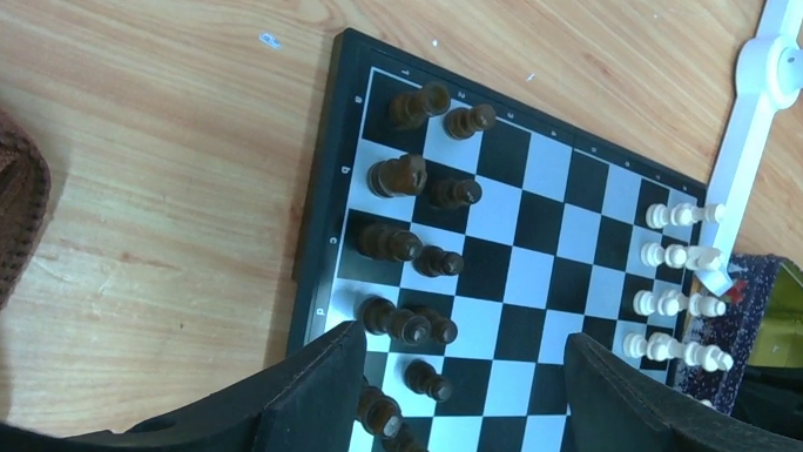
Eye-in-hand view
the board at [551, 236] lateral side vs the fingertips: right
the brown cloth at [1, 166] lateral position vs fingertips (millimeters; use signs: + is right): -139
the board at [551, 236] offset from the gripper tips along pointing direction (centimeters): 12.5
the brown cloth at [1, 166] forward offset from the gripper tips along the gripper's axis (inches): 1.5
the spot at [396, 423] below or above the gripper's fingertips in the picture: below
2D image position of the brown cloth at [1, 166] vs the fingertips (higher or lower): higher
